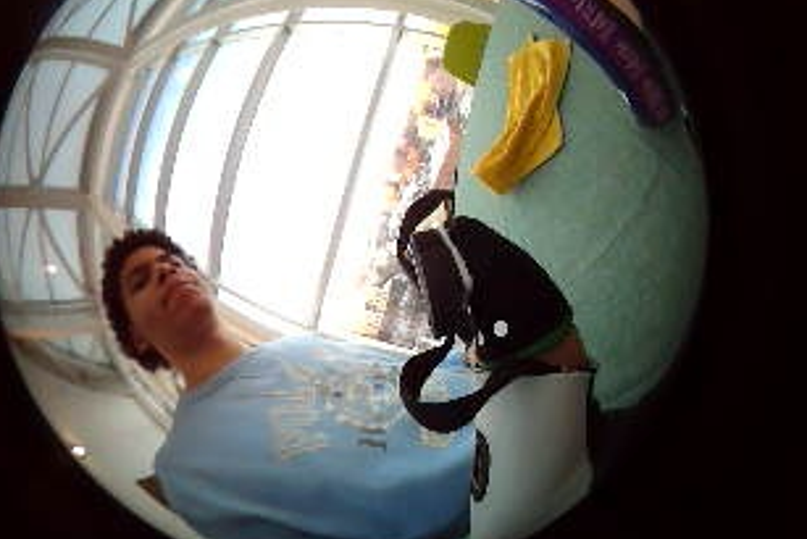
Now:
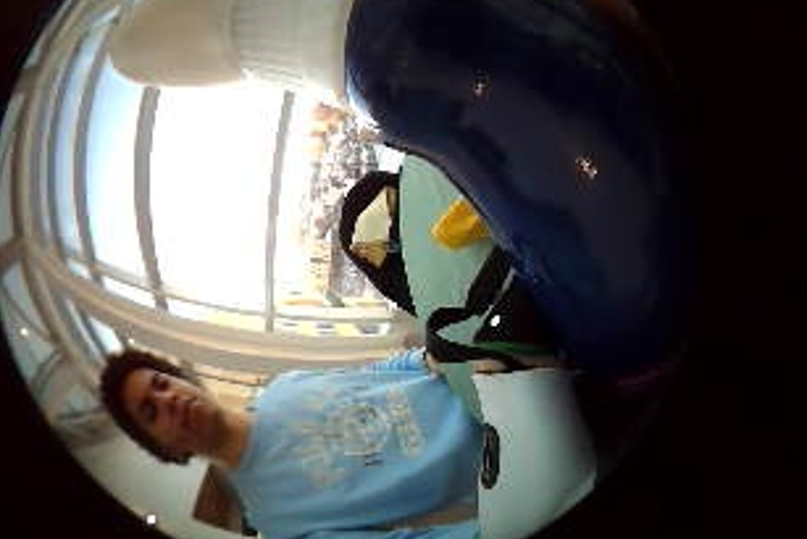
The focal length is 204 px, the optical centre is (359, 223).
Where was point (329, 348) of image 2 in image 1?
hidden
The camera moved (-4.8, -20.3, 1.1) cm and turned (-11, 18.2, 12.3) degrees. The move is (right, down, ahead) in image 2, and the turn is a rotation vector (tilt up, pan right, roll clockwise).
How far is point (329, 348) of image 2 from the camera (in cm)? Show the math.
Match in image 1: hidden, so can't triangulate
Estimated depth ≈ 144.5 cm
